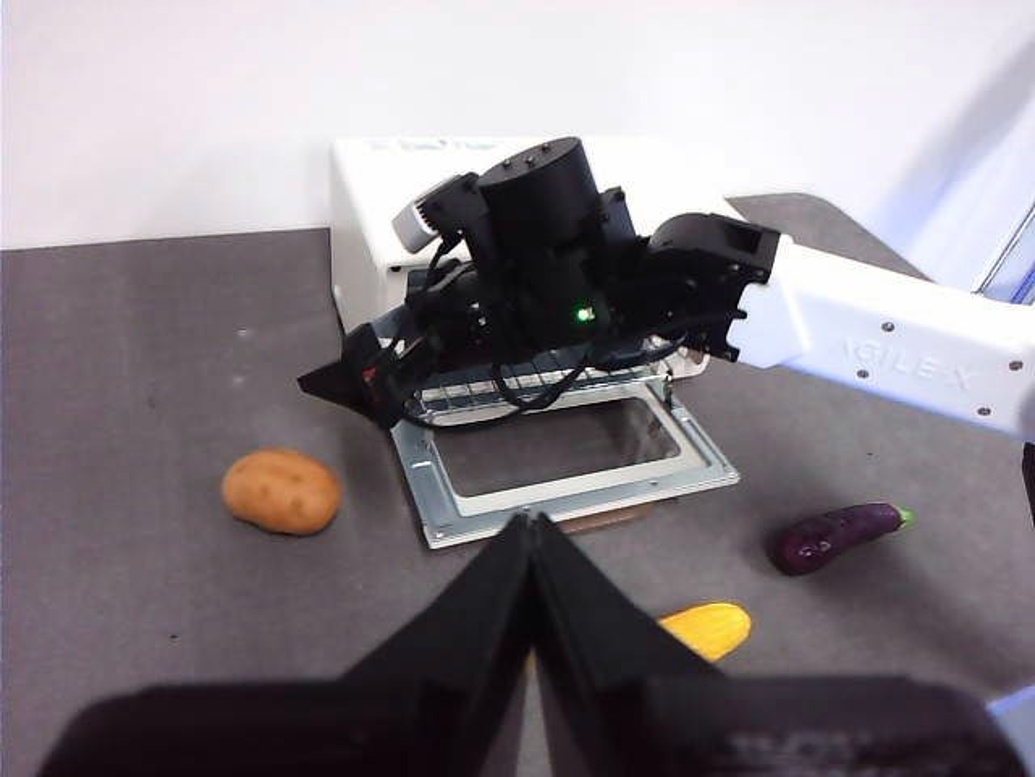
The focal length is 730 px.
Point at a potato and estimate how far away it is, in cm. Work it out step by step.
Position in the image: (283, 489)
Edges: (228, 468), (335, 514)
Size in the image = √((335 − 228)² + (514 − 468)²) = 116 px
Physical size ≈ 9.0 cm
Depth = focal length × physical size / size in the image = 730 × 9.0 / 116 = 56.6 cm
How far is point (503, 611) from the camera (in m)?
0.094
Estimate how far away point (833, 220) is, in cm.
116.6
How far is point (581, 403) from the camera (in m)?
0.722
